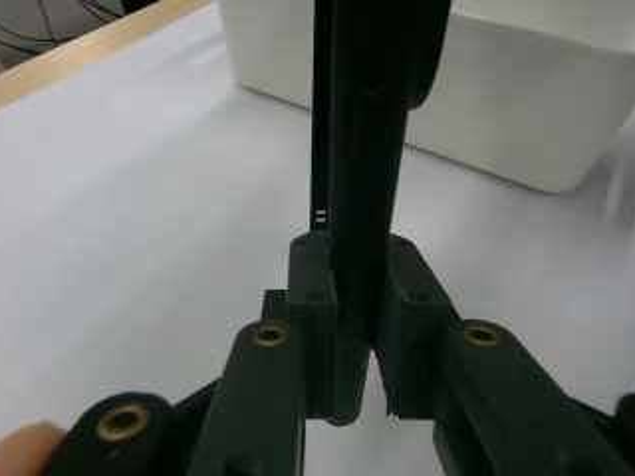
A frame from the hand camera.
1. the white bin @ [526, 110] or point [397, 312] nearer to camera
Answer in JSON.
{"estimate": "point [397, 312]"}
2. Which object has the greater depth, point [534, 171] or point [620, 139]? Answer in JSON.
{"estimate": "point [620, 139]"}
3. Depth to point [243, 409], please. In mm, please. Answer in JSON.
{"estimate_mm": 56}
4. In this photo, does point [227, 403] lie less than 100 mm from the point the shot was taken from? Answer in JSON.
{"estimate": true}
5. what's the real distance the white bin @ [526, 110] to point [397, 312]
In mm, please. Answer in JSON.
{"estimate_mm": 205}
